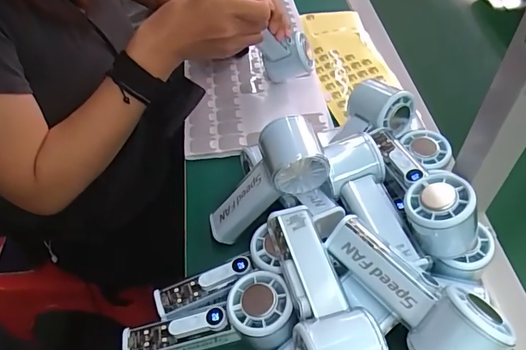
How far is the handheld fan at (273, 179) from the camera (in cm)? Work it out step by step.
Edges: (209, 218), (321, 144)
Actual size ≈ 13.4 cm
Apparent size = √((321 - 209)² + (218 - 144)²) = 134 px
Focal length ≈ 440 px
Depth = focal length × actual size / apparent size = 440 × 13.4 / 134 = 44.0 cm
